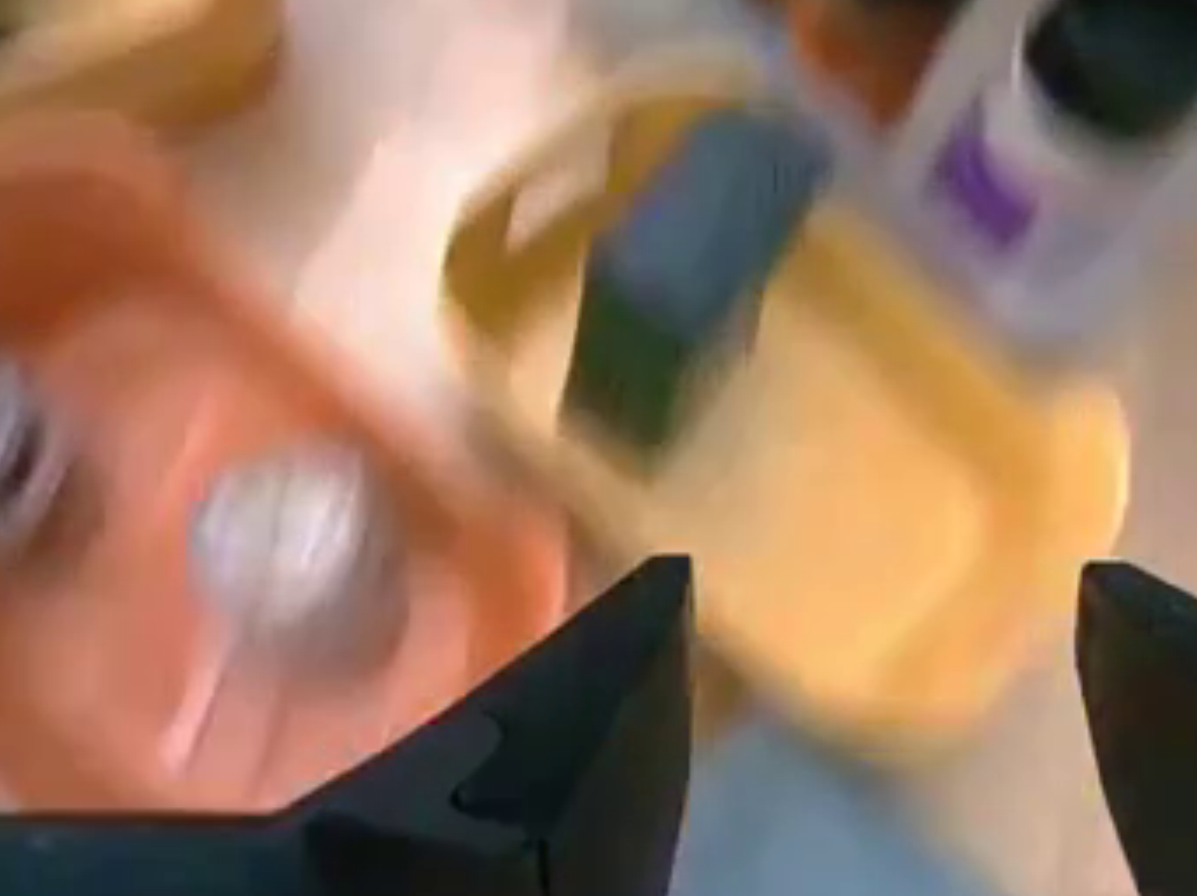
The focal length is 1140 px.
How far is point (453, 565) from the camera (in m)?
0.266
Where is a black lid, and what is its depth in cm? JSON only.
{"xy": [1139, 40], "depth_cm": 23.9}
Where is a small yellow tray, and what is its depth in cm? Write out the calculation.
Pixel: (890, 488)
Edge pixels: (652, 552), (905, 262)
Apparent span = sqrt((905 - 652)**2 + (552 - 262)**2) = 385 px
Physical span ~ 9.8 cm
Depth = focal length * physical span / apparent span = 1140 * 9.8 / 385 = 29.0 cm
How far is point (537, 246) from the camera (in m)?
0.283
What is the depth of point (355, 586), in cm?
21.7
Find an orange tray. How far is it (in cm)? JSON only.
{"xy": [50, 663], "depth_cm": 24.4}
